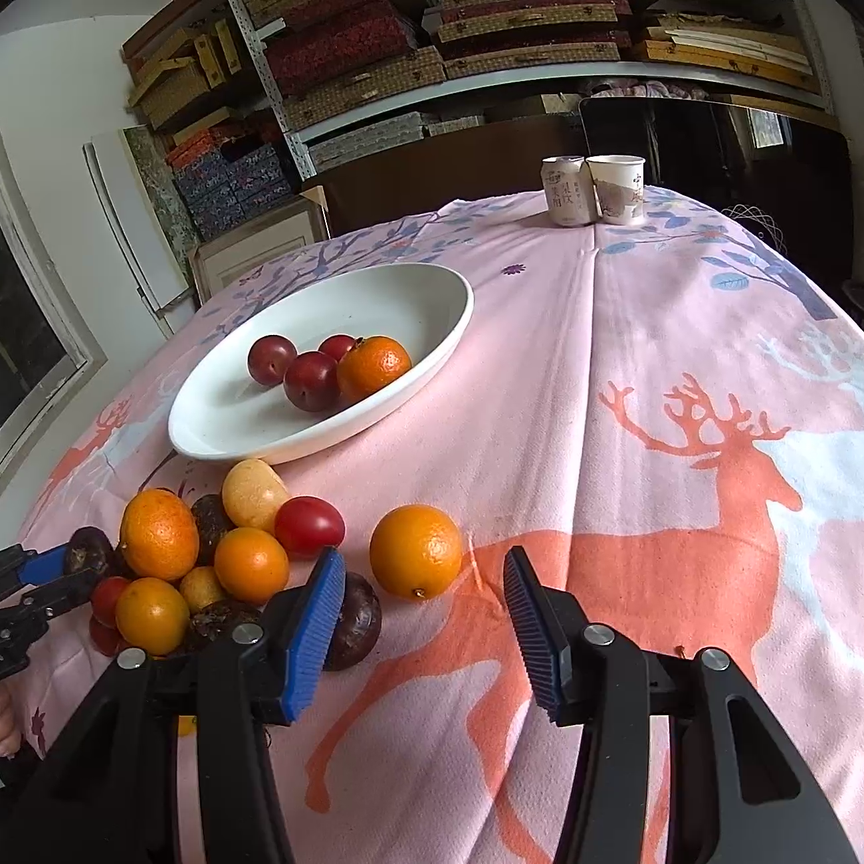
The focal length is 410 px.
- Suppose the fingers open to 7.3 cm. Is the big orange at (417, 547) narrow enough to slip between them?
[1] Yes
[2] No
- 1
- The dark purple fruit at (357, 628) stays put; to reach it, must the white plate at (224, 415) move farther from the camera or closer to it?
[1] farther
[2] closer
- 2
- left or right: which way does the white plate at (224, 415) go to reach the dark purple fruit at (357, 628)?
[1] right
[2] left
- 1
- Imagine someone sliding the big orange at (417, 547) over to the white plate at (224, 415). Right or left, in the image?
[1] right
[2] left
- 2
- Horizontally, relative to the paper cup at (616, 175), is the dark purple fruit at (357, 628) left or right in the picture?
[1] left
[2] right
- 1
